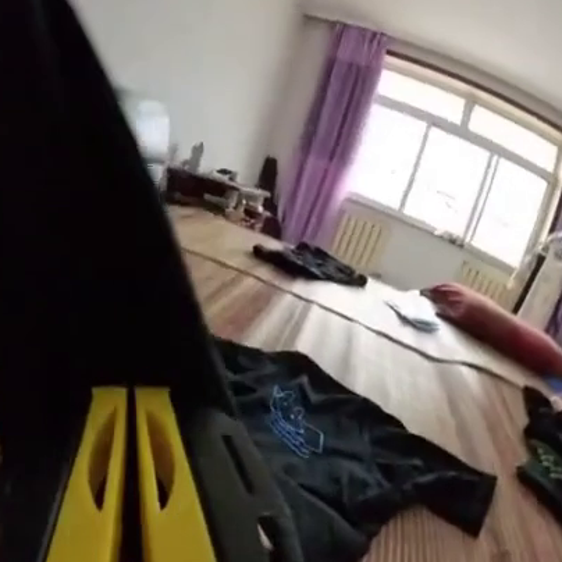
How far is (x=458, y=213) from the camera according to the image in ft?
18.035

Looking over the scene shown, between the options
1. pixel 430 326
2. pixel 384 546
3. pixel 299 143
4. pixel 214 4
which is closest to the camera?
pixel 384 546

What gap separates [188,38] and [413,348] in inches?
105.42

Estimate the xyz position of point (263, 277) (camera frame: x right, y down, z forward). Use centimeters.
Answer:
(-6.2, -1.4, 147.2)

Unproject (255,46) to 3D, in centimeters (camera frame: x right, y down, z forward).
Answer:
(-9.8, -250.6, 392.2)

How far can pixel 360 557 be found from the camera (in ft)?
1.418

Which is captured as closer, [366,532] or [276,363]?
[366,532]

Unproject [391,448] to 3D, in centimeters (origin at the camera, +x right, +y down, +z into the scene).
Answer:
(22.3, 29.6, 69.9)

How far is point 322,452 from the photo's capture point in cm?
61.2

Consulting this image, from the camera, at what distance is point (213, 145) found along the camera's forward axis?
3722mm

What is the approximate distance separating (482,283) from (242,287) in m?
5.175

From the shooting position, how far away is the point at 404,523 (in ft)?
1.752

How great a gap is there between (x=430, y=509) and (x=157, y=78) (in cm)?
283.0

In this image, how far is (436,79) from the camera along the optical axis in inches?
206.00

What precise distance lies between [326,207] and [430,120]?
2.023 meters

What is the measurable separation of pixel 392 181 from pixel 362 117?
94.8 cm

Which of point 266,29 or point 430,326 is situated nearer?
point 430,326

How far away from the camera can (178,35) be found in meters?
2.554

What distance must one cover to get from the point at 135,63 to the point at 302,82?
3.516 m

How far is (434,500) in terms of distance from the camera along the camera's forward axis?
23.95 inches

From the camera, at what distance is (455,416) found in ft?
3.173

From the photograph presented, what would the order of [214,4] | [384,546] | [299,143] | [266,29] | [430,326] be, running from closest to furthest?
1. [384,546]
2. [430,326]
3. [214,4]
4. [266,29]
5. [299,143]

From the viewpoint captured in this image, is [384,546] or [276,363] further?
[276,363]
